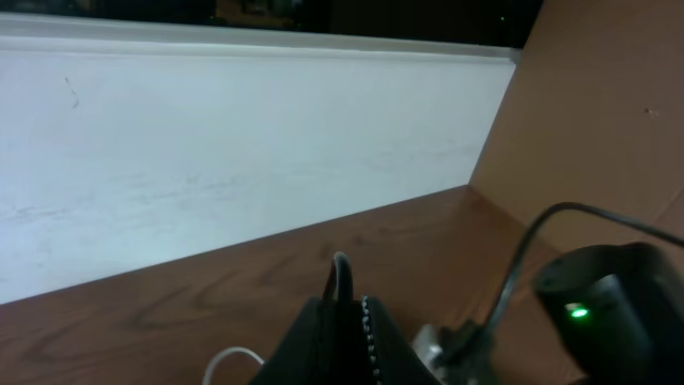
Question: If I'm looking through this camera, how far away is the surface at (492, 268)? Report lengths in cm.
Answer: 74.8 centimeters

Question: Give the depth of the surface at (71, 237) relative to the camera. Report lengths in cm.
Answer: 48.9 centimeters

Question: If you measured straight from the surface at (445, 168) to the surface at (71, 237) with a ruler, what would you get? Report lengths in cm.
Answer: 79.7 centimeters

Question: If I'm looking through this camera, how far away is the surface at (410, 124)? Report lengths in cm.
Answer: 75.2 centimeters

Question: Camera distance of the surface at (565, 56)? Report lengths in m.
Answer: 0.756 meters

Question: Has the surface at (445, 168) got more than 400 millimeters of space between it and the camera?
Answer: yes

